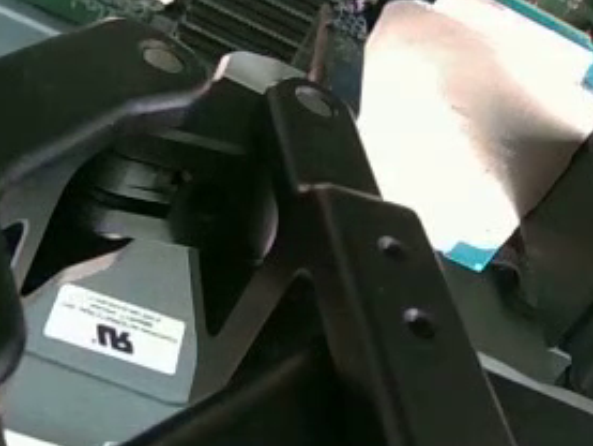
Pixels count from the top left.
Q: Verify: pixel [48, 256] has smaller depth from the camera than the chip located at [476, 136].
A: Yes
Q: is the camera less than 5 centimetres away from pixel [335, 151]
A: No
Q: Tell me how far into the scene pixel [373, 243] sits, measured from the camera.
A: 8.7 centimetres
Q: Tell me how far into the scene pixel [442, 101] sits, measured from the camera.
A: 14.3 centimetres
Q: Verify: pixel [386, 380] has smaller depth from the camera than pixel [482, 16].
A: Yes
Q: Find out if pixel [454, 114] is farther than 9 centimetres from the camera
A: Yes
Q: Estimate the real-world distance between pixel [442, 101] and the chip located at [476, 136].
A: 1.0 centimetres
